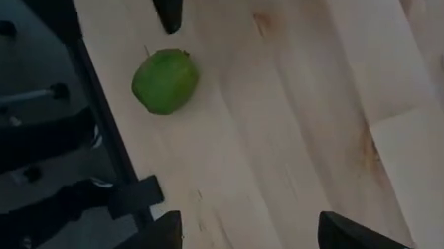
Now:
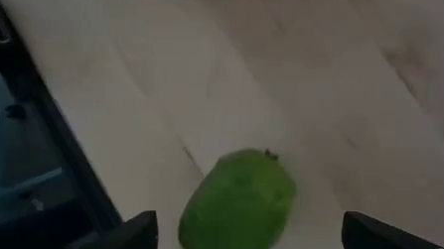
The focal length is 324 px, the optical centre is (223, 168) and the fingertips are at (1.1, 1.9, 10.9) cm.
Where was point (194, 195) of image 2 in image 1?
[142, 65]
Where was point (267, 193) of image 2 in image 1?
[179, 68]
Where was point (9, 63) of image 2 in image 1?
out of view
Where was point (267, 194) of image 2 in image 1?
[179, 69]
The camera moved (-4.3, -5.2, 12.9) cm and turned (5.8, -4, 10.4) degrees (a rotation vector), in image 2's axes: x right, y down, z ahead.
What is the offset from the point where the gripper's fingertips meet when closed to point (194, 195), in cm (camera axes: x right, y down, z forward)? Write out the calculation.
In image 1: (142, 65)
Lens distortion: small
Corrected for the turn = (142, 65) rotated by (-5.8, 4, -10.4) degrees = (154, 115)
Parallax in y = 115 − 195 = -80 px
Pixels from centre = 115 − 168 = -53 px
Depth = (focal length × move down − pixels from centre × move ahead) ÷ parallax = (324 × (-5.2) − (-53) × 12.9) ÷ (-80) = (-1684.8 − (-683.7)) ÷ (-80) = -1001.1 ÷ (-80) = 12.5 cm
Right of the camera = (x − centre x) × depth ÷ focal length = (194 − 223) × 12.5 ÷ 324 = -1.1 cm
Down from the camera = (y − centre y) × depth ÷ focal length = (195 − 168) × 12.5 ÷ 324 = 1.0 cm
From the fingertips = (right, down, depth) − fingertips = (-1.1, 1.0, 12.5) − (1.1, 1.9, 10.9) = (-2.2, -0.9, 1.6) cm
Would closing now pinch that exact spot? no
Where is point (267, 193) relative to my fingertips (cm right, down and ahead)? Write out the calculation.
In image 1: (179, 68)
Lens distortion: small
Corrected for the turn = (179, 68) rotated by (-5.8, 4, -10.4) degrees = (189, 111)
Parallax in y = 111 − 193 = -82 px
Pixels from centre = 111 − 168 = -57 px
Depth = (focal length × move down − pixels from centre × move ahead) ÷ parallax = (324 × (-5.2) − (-57) × 12.9) ÷ (-82) = (-1684.8 − (-735.3)) ÷ (-82) = -949.5 ÷ (-82) = 11.6 cm
Right of the camera = (x − centre x) × depth ÷ focal length = (267 − 223) × 11.6 ÷ 324 = 1.6 cm
Down from the camera = (y − centre y) × depth ÷ focal length = (193 − 168) × 11.6 ÷ 324 = 0.9 cm
From the fingertips = (right, down, depth) − fingertips = (1.6, 0.9, 11.6) − (1.1, 1.9, 10.9) = (0.5, -1.0, 0.7) cm
Would closing now pinch that exact spot? maybe
